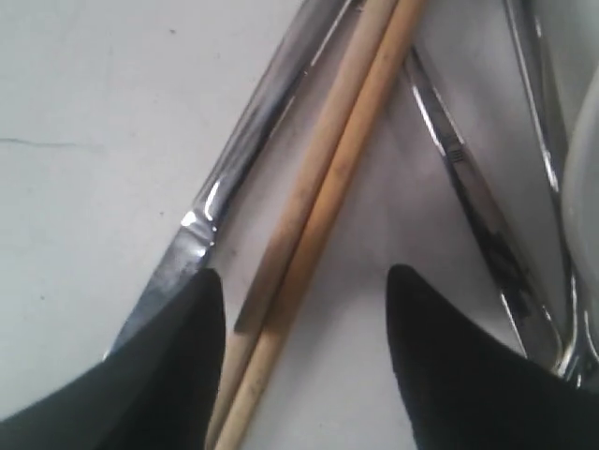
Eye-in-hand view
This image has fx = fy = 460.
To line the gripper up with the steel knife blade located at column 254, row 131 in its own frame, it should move 1 centimeter left and 5 centimeters up.
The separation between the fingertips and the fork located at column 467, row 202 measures 6 centimeters.
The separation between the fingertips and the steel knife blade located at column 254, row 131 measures 6 centimeters.
